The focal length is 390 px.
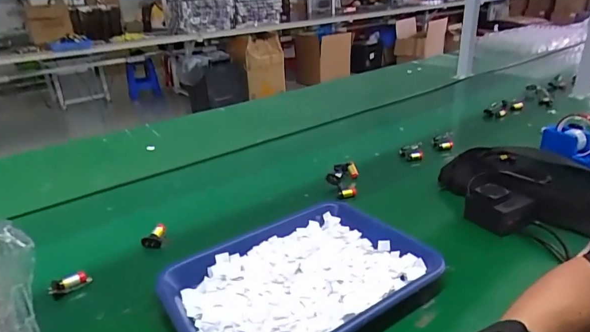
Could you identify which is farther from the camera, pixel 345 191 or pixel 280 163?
pixel 280 163

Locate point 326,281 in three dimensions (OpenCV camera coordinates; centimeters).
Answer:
(4.1, 15.1, 51.3)

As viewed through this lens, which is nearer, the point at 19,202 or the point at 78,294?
the point at 78,294

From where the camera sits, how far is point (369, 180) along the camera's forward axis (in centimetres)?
86.9

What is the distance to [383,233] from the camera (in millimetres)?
595

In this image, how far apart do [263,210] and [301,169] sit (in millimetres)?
398

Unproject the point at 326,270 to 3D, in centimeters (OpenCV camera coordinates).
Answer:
(4.3, 14.4, 53.8)

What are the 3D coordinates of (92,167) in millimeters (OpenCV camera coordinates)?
(-601, 6, 1161)

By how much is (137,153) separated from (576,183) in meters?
1.072

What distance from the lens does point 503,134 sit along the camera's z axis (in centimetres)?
114.4

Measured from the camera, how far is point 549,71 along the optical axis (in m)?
2.145

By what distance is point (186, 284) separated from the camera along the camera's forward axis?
1.794ft

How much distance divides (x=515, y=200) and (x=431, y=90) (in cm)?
108.0

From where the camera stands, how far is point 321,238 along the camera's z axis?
626mm

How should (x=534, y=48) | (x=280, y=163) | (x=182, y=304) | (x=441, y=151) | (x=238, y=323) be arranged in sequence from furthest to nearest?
(x=534, y=48) > (x=280, y=163) > (x=441, y=151) > (x=182, y=304) > (x=238, y=323)

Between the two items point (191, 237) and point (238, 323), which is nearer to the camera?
point (238, 323)

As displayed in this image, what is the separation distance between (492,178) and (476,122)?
1.676ft

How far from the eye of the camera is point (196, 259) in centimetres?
57.2

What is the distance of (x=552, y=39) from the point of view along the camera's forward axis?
7.135ft

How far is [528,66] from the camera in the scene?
2.117 metres

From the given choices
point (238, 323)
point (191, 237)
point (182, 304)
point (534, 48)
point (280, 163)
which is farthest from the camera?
point (534, 48)

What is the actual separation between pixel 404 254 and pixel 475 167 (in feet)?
1.133

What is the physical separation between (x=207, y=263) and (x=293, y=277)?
132 mm
